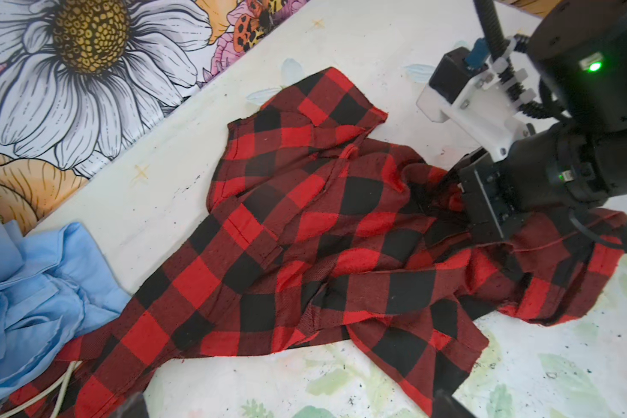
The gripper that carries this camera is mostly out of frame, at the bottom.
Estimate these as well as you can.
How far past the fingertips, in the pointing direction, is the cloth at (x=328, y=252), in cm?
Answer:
Something like 24.0 centimeters.
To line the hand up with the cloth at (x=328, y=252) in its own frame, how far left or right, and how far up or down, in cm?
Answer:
Shift 4.6 centimeters to the right and 6.8 centimeters down.
